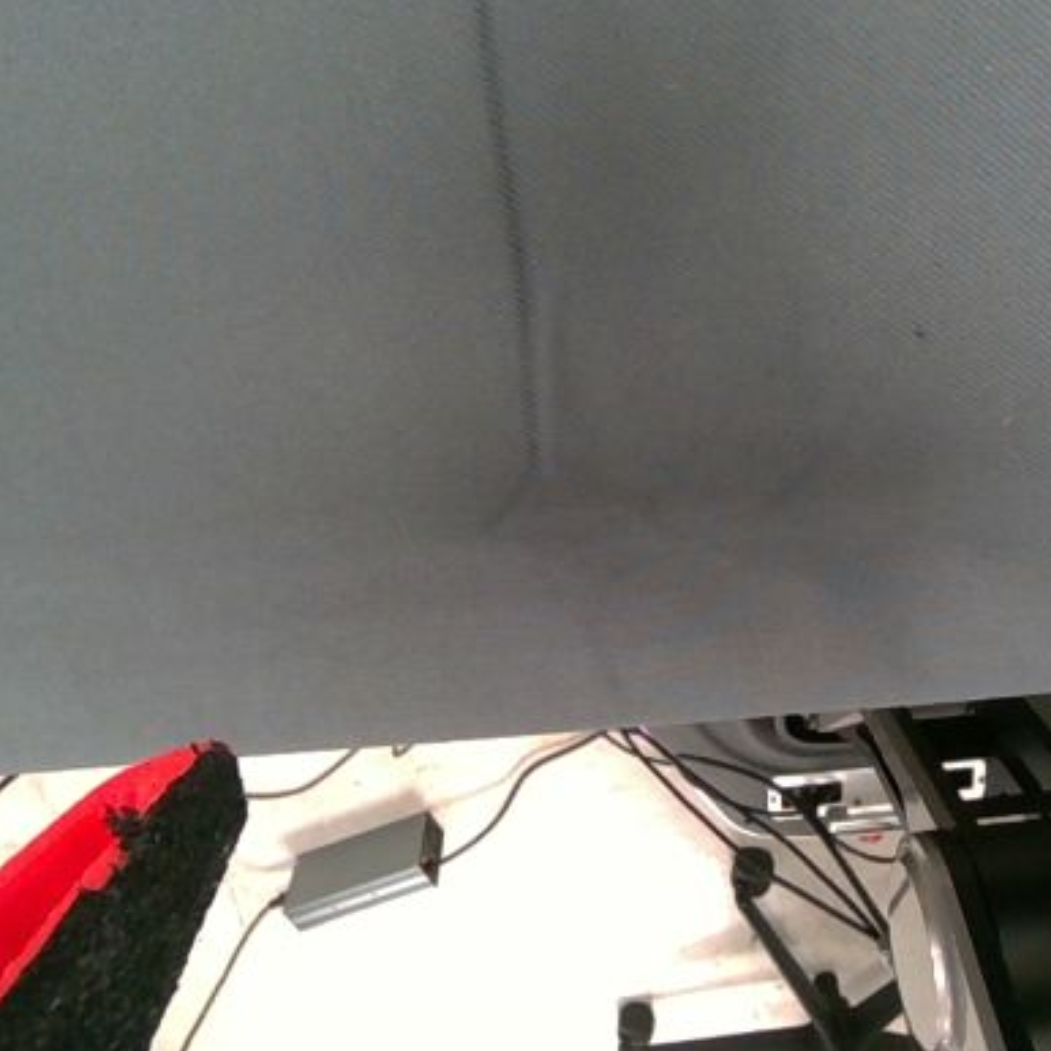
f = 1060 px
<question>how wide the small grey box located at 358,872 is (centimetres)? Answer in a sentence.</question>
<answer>Measured across, the small grey box located at 358,872 comes to 10.0 cm.</answer>
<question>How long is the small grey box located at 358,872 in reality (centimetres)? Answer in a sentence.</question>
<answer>The object referred to as the small grey box located at 358,872 is roughly 21.8 cm long.</answer>
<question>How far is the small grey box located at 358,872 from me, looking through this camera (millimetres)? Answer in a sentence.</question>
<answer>In this image, the depth of the small grey box located at 358,872 is roughly 1398 mm.</answer>
